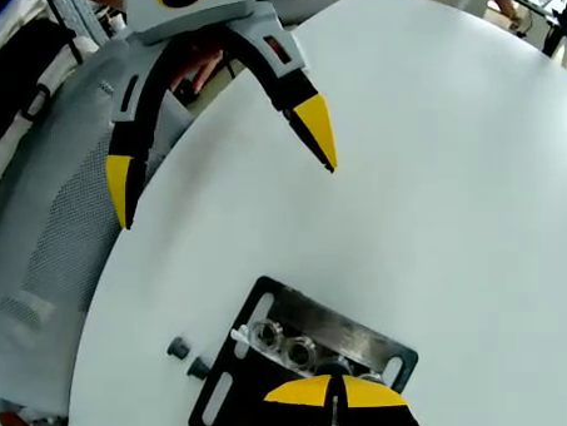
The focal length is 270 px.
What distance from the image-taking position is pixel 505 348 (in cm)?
14.4

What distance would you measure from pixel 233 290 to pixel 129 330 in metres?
0.13

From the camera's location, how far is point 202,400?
17.5 cm

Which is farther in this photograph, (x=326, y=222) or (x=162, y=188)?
(x=162, y=188)

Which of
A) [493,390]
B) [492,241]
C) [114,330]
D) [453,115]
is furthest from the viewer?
[453,115]

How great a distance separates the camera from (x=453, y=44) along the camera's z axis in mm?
313

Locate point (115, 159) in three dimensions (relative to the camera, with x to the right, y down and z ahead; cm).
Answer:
(-10.7, -3.7, 14.3)

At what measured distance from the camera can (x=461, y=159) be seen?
0.732 ft

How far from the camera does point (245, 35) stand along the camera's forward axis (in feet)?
0.47

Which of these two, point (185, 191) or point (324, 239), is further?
point (185, 191)

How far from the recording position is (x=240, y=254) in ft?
0.73

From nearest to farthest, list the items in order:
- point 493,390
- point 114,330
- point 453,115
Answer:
point 493,390
point 114,330
point 453,115

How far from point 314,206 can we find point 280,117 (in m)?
0.12

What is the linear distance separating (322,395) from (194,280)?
17.3 centimetres

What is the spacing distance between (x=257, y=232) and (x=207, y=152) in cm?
11.6

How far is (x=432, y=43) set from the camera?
0.32 m

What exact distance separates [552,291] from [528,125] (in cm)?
22.3

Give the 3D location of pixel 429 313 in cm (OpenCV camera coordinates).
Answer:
(11.3, 7.7, 17.4)

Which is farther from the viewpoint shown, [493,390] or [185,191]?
[185,191]

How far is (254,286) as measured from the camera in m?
0.21

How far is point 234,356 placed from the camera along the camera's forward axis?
18.6cm

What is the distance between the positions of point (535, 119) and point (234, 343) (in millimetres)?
456

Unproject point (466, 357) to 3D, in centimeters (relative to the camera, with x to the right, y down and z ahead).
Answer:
(14.2, 11.3, 15.1)
